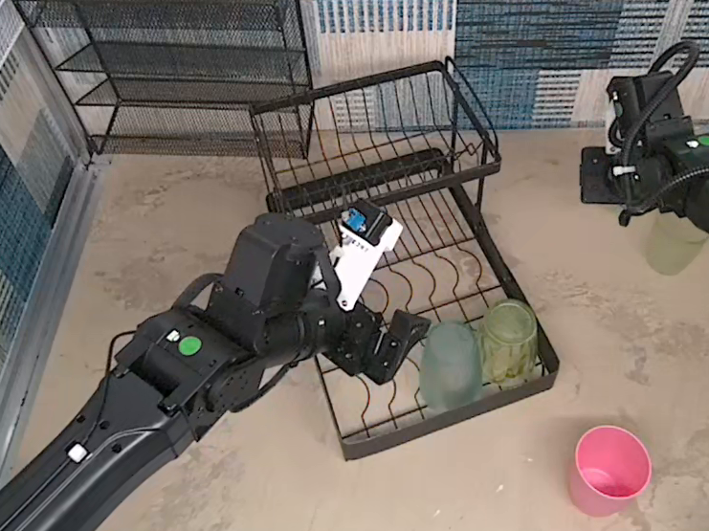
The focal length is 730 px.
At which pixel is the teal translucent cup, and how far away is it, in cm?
(452, 363), 83.2 cm
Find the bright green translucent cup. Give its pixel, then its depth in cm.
(509, 326), 89.1 cm
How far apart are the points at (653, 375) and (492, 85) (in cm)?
52.5
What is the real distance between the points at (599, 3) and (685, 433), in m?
0.623
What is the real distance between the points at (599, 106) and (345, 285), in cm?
74.5
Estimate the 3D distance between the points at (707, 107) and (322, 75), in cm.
65.9
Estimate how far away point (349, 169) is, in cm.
114.7
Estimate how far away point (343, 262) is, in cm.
62.9
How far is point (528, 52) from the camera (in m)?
1.166
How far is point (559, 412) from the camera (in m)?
0.920
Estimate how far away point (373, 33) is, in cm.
112.7
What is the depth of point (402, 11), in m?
1.097
